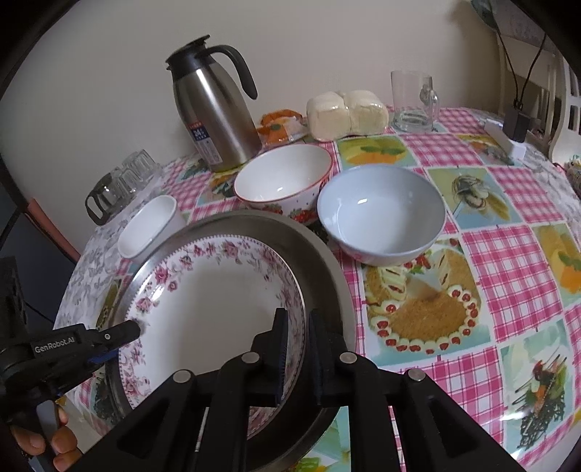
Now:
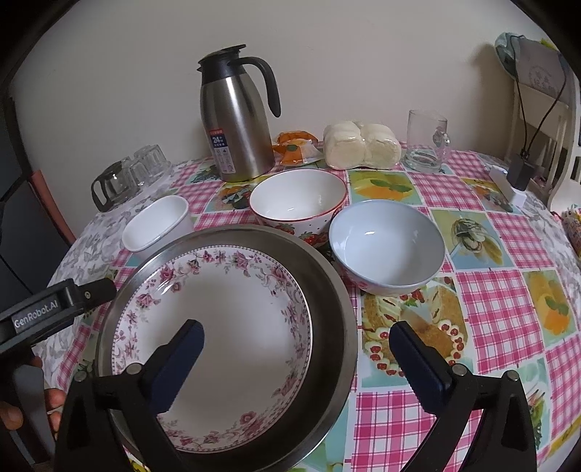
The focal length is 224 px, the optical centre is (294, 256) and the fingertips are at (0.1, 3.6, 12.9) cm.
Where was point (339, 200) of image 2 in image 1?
[324, 172]
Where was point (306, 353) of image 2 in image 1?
[302, 339]
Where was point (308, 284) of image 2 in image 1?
[299, 263]
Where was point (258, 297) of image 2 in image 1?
[252, 283]
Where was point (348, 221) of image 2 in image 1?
[337, 192]
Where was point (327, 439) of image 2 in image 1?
[339, 425]
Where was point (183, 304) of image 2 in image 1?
[182, 301]
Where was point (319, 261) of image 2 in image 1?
[308, 238]
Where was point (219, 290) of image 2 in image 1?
[214, 281]
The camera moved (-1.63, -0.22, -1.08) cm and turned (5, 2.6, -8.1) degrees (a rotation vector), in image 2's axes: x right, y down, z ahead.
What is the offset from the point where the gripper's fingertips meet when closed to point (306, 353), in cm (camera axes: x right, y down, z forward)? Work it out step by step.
Same point in image 1: (302, 339)
Lens distortion: small
With the camera's turn undone = (302, 339) rotated by (-5, -2.6, 8.1) degrees = (278, 362)
Parallax in x = 278 − 306 = -28 px
Pixels from centre = 278 − 294 = -16 px
Depth = (focal length × move right − pixels from centre × move ahead) ÷ parallax = (224 × (-1.63) − (-16) × (-1.08)) ÷ (-28) = (-365.12 − 17.28) ÷ (-28) = -382.4 ÷ (-28) = 13.7 cm
Right of the camera ≈ 0.8 cm
Down from the camera ≈ 6.4 cm
Offset = (right, down, depth) − fingertips = (0.8, 6.4, 13.7) − (0.1, 3.6, 12.9) = (0.7, 2.8, 0.8) cm
Between the fingers? no
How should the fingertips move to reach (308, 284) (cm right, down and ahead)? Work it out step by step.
Same point in image 1: (299, 263)
Lens distortion: small
With the camera's turn undone = (299, 263) rotated by (-5, -2.6, 8.1) degrees = (286, 283)
Parallax in x = 286 − 308 = -22 px
Pixels from centre = 286 − 294 = -8 px
Depth = (focal length × move right − pixels from centre × move ahead) ÷ parallax = (224 × (-1.63) − (-8) × (-1.08)) ÷ (-22) = (-365.12 − 8.64) ÷ (-22) = -373.76 ÷ (-22) = 17.0 cm
Right of the camera = (x − centre x) × depth ÷ focal length = (308 − 294) × 17.0 ÷ 224 = 1.1 cm
Down from the camera = (y − centre y) × depth ÷ focal length = (284 − 256) × 17.0 ÷ 224 = 2.1 cm
Offset = (right, down, depth) − fingertips = (1.1, 2.1, 17.0) − (0.1, 3.6, 12.9) = (1.0, -1.5, 4.1) cm
Between the fingers? no
